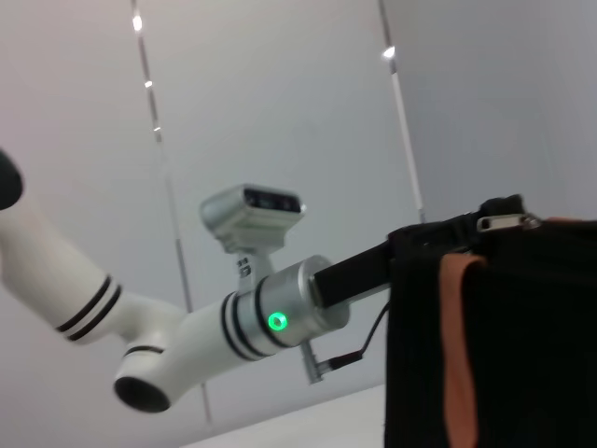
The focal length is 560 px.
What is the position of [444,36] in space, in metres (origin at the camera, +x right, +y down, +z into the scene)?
(0.205, -0.277, 0.836)

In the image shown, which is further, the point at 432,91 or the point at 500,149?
the point at 432,91

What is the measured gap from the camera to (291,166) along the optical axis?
90.6 centimetres

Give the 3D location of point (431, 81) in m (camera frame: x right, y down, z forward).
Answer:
(0.195, -0.222, 0.876)

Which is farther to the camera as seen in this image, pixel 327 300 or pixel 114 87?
pixel 114 87

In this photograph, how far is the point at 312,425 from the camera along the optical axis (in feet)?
2.67

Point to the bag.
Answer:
[522,345]

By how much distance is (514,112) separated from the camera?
73.5 cm

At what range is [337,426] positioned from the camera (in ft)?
2.59

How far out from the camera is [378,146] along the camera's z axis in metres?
0.95

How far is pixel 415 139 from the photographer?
937mm

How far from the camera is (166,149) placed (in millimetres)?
860

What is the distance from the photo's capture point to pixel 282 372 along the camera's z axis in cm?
88.7

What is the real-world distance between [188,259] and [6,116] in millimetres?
326

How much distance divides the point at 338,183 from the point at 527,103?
0.32m

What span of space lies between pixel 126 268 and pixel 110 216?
0.08 m

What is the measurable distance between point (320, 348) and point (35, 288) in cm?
51.2
